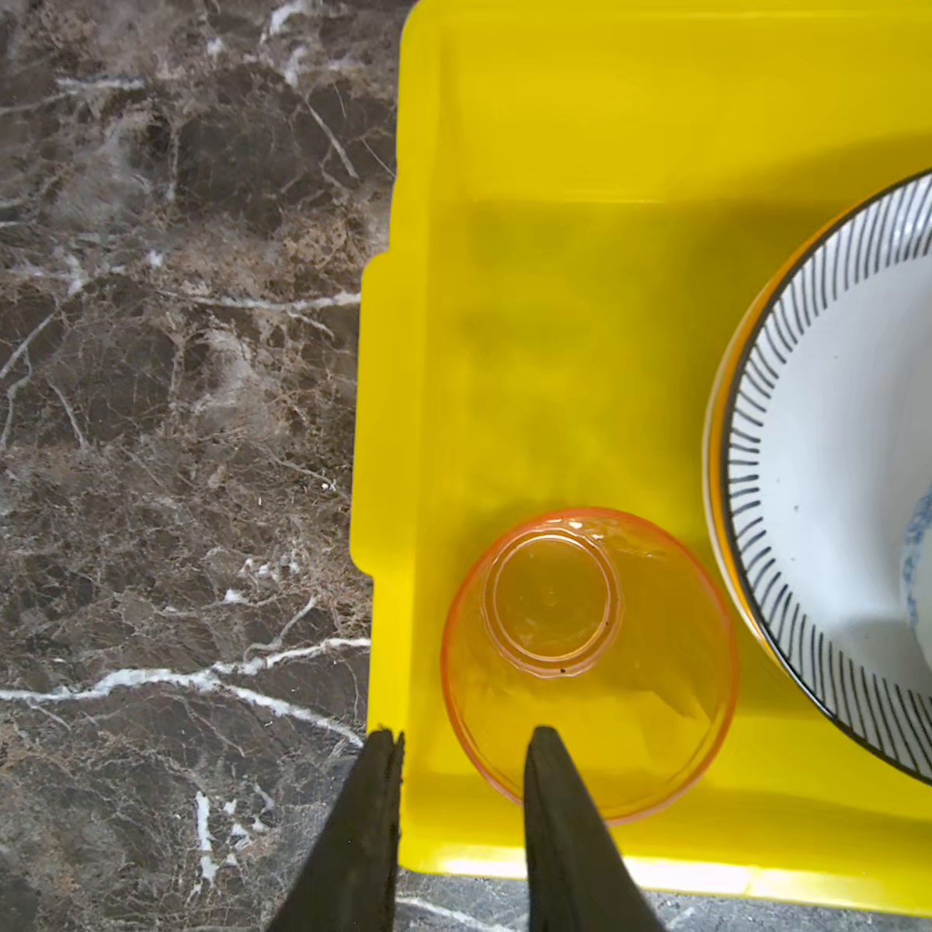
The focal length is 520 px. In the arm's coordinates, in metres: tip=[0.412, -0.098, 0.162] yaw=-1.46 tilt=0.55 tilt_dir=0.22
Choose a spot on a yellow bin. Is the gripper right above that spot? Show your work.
Yellow bin: at (634, 147)
Going straight down, the gripper lands at: (475, 615)
Error right in the image ≈ 0.064 m
Error up in the image ≈ 0.176 m
Image right, in the arm's axes = (cos(yaw), sin(yaw)) = (cos(-1.46), sin(-1.46)) = (0.111, -0.994)
Image up, in the arm's axes = (-sin(yaw), cos(yaw)) = (0.994, 0.111)
Move = error right × image right + error up × image up = 0.064 × (0.111, -0.994) + 0.176 × (0.994, 0.111) = (0.182, -0.044) m
Goal = tip + move = (0.412, -0.098) + (0.182, -0.044) = (0.594, -0.142) m
Length of the move = √(0.182² + (-0.044)²) = 0.187 m
Lined up (within 0.02 m)? 0.187 ≥ 0.02, so no
